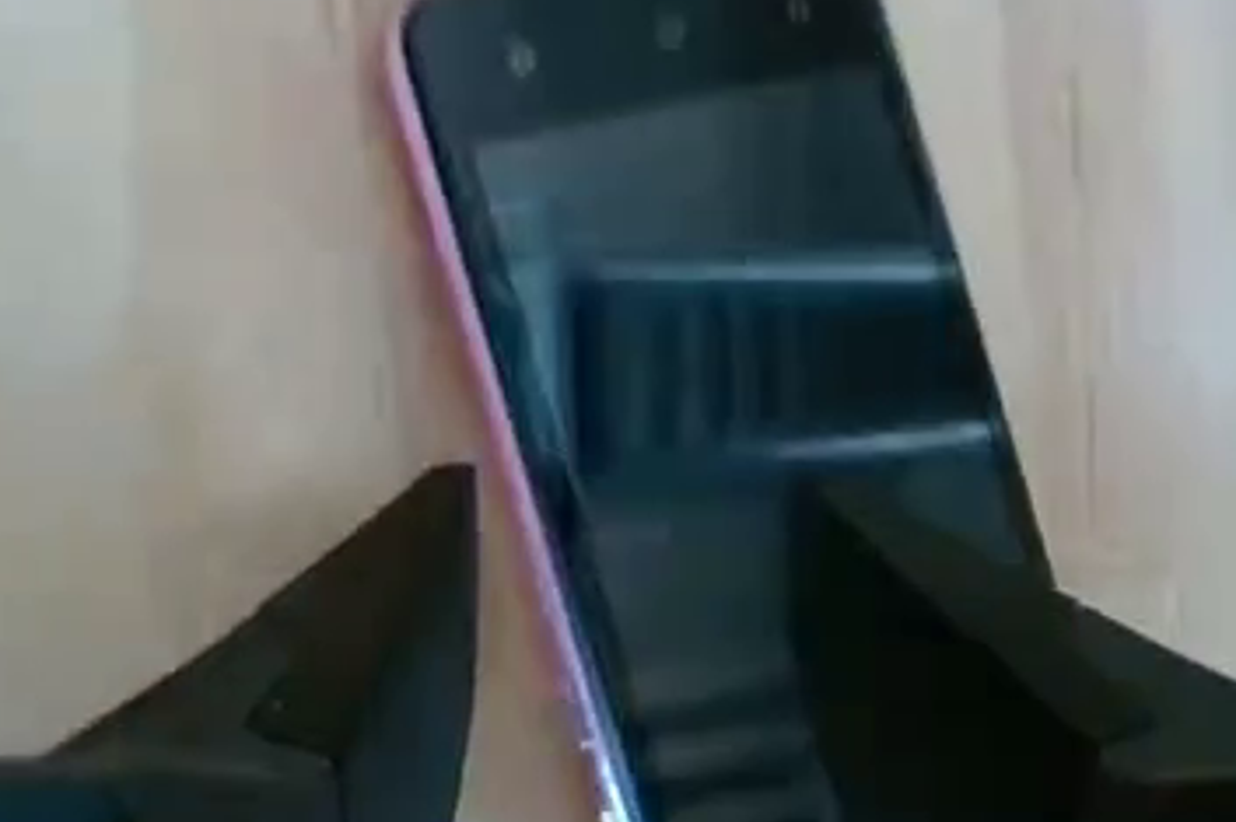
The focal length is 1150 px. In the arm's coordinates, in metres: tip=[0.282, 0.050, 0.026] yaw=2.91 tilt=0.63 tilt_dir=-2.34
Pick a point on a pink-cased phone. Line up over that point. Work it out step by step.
Pink-cased phone: at (544, 578)
Going straight down, the gripper lands at: (529, 521)
Gap right in the image ≈ 0.003 m
Gap up in the image ≈ -0.008 m
Image right, in the arm's axes = (cos(yaw), sin(yaw)) = (cos(2.91), sin(2.91)) = (-0.973, 0.230)
Image up, in the arm's axes = (-sin(yaw), cos(yaw)) = (-0.230, -0.973)
Move = gap right × image right + gap up × image up = 0.003 × (-0.973, 0.230) + (-0.008) × (-0.230, -0.973) = (-0.001, 0.008) m
Target = tip + move = (0.282, 0.050) + (-0.001, 0.008) = (0.281, 0.058) m
Distance to move = √((-0.001)² + 0.008²) = 0.008 m
Lined up already (within 0.02 m)? 0.008 < 0.02, so yes
